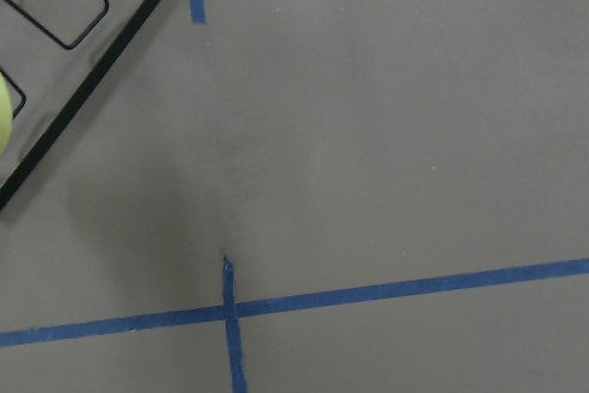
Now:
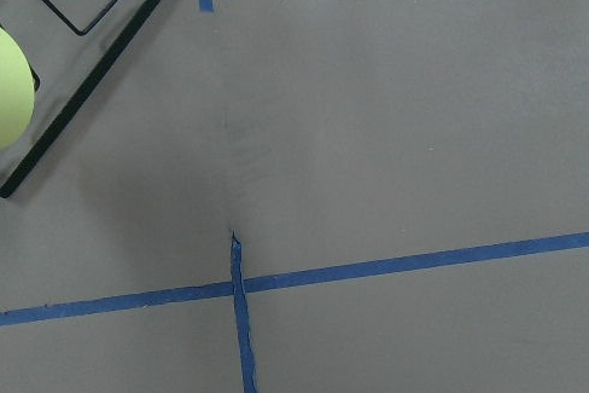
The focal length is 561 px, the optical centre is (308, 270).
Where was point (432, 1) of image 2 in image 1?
[436, 10]
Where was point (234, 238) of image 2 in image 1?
[226, 261]
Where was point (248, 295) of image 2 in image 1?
[240, 320]
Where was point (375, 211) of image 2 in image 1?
[374, 232]
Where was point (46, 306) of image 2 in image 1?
[32, 330]
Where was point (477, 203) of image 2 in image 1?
[482, 225]
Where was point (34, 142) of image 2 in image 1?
[21, 159]
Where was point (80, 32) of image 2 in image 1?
[67, 46]
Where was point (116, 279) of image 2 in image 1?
[104, 303]
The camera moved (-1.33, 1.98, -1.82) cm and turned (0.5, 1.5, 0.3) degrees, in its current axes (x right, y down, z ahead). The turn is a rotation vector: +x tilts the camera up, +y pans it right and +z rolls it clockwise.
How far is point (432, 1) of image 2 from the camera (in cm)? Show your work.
Same point in image 1: (436, 10)
Lens distortion: small
Corrected for the turn = (436, 10) rotated by (-0.5, -1.5, -0.3) degrees = (419, 17)
Parallax in y = 17 - 1 = 16 px
Pixels from centre = 17 - 270 = -253 px
Depth = (focal length · move down - pixels from centre · move ahead) / parallax = (561 · 1.98 - (-253) · (-1.82)) / 16 = (1110.78 - 460.46) / 16 = 650.32 / 16 = 40.6 cm
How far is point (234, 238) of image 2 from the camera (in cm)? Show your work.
Same point in image 1: (226, 261)
Lens distortion: small
Corrected for the turn = (226, 261) rotated by (-0.5, -1.5, -0.3) degrees = (211, 266)
Parallax in y = 266 - 238 = 28 px
Pixels from centre = 266 - 270 = -4 px
Depth = (focal length · move down - pixels from centre · move ahead) / parallax = (561 · 1.98 - (-4) · (-1.82)) / 28 = (1110.78 - 7.28) / 28 = 1103.5 / 28 = 39.4 cm
